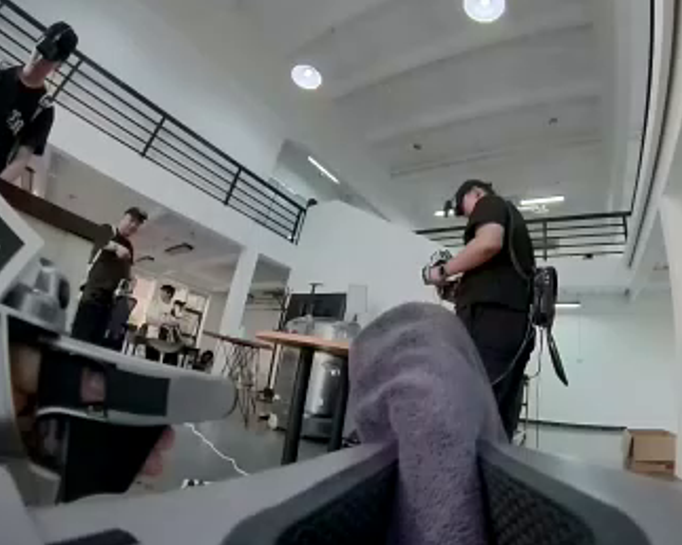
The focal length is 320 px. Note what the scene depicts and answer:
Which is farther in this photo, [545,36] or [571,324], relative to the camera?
[571,324]

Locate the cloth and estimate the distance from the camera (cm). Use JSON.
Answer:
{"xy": [427, 453], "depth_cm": 8.8}

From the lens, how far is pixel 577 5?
2.912 meters

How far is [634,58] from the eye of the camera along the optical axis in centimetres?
250.9

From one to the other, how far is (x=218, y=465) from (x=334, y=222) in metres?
4.703

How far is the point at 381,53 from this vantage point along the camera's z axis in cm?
491.6

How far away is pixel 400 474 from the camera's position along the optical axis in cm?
9.0

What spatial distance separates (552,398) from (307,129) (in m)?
7.334

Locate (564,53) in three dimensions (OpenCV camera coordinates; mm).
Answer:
(3263, -3594, 3641)

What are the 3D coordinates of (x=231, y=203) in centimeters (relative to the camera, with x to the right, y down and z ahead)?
(-199.2, -121.8, 583.4)

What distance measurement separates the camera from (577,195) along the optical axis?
20.421 feet

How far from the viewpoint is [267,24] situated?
490.3cm

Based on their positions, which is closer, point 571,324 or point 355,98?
point 571,324

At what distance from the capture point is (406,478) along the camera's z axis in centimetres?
8.8

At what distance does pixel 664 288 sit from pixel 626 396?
2.028m

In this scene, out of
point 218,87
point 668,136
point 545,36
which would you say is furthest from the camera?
point 218,87

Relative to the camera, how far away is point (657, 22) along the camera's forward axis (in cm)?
101.0

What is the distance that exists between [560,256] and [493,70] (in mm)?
3433
